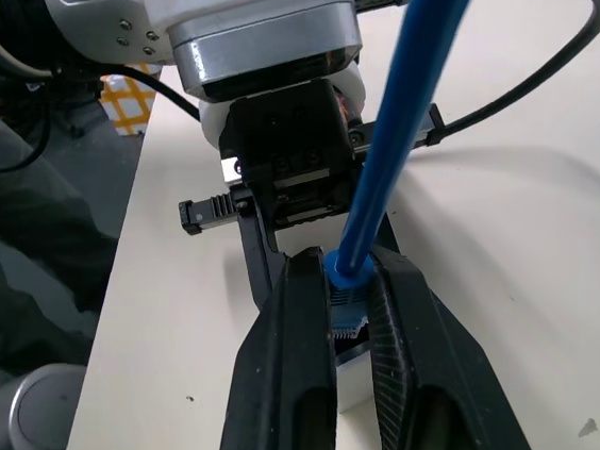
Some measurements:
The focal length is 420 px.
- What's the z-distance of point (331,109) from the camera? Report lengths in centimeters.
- 13.1 cm
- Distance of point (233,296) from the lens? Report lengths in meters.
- 0.182 m
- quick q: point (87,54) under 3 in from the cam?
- no
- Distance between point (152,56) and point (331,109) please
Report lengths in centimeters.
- 9.3 cm
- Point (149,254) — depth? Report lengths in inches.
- 8.4 in
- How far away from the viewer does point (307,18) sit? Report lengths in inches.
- 3.2 in
